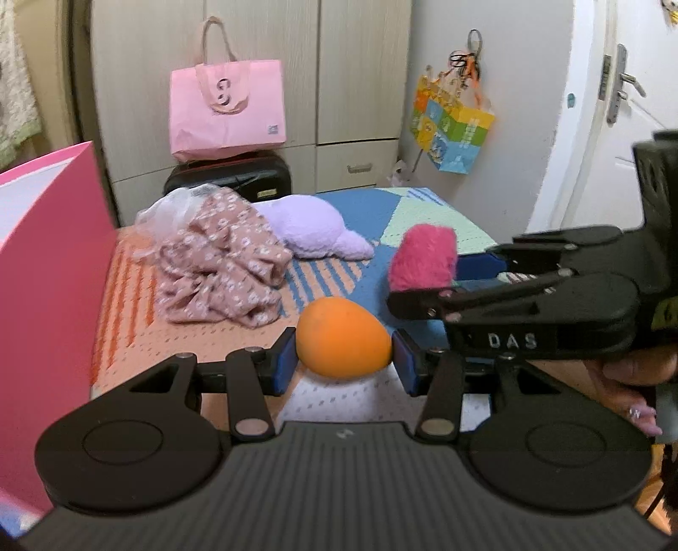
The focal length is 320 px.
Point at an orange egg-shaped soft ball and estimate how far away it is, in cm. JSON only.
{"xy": [342, 341], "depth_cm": 13.9}
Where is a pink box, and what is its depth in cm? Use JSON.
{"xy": [76, 242], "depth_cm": 17.0}
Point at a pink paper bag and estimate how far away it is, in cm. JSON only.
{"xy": [227, 109], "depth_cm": 72.9}
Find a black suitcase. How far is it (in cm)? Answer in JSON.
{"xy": [257, 175], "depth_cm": 78.0}
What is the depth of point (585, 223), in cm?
71.3
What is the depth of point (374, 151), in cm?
114.6
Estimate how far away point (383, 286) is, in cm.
24.5
